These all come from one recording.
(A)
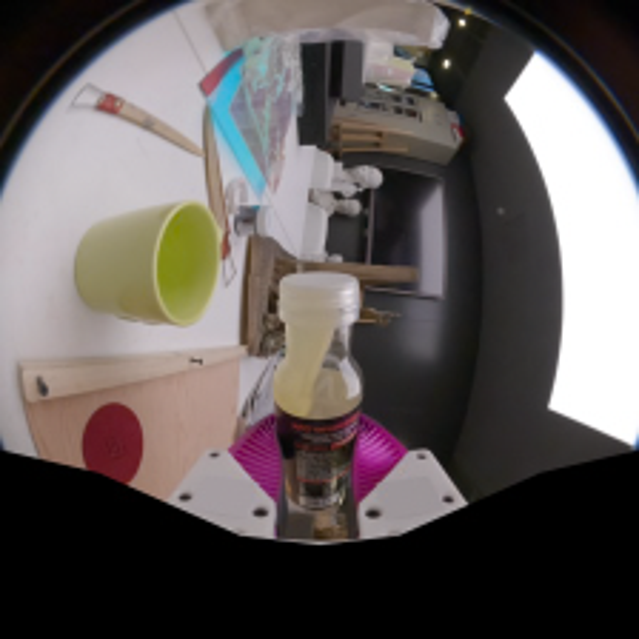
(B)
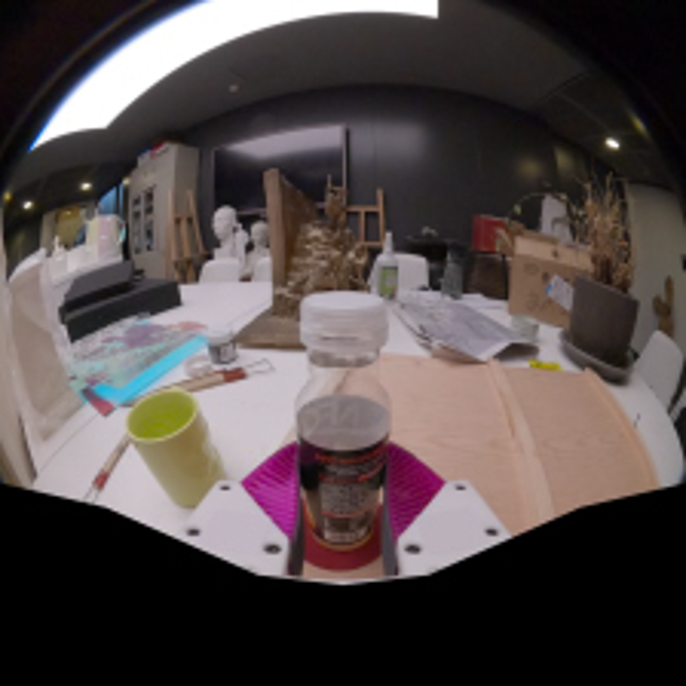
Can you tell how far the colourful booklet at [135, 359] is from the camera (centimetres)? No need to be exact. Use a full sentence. The colourful booklet at [135, 359] appears at a camera distance of 40 centimeters.
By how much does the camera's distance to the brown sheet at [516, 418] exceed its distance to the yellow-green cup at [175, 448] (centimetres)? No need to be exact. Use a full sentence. The difference in camera distance, the brown sheet at [516, 418] minus the yellow-green cup at [175, 448], is 13 centimeters.
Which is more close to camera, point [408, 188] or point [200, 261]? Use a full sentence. Weighing point [408, 188] against point [200, 261] for camera distance, the nearer is point [408, 188].
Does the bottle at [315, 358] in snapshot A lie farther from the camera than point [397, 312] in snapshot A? no
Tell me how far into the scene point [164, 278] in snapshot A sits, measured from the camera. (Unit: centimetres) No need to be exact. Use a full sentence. Point [164, 278] in snapshot A lies at roughly 17 centimeters from the camera.
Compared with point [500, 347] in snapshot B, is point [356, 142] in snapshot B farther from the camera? yes
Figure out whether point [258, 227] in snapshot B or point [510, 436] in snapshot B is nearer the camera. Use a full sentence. Between point [510, 436] in snapshot B and point [258, 227] in snapshot B, the one more in the foreground is point [510, 436] in snapshot B.
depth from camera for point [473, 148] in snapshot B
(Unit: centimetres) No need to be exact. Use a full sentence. Point [473, 148] in snapshot B lies at roughly 181 centimeters from the camera.
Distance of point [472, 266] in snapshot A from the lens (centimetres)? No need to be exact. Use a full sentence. Point [472, 266] in snapshot A sits 249 centimeters from the camera.
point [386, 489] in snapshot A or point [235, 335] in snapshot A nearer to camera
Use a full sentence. Comparing point [386, 489] in snapshot A with point [235, 335] in snapshot A, the nearer to the camera is point [386, 489] in snapshot A.
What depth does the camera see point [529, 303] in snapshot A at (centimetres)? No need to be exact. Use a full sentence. The camera sees point [529, 303] in snapshot A at a depth of 164 centimeters.
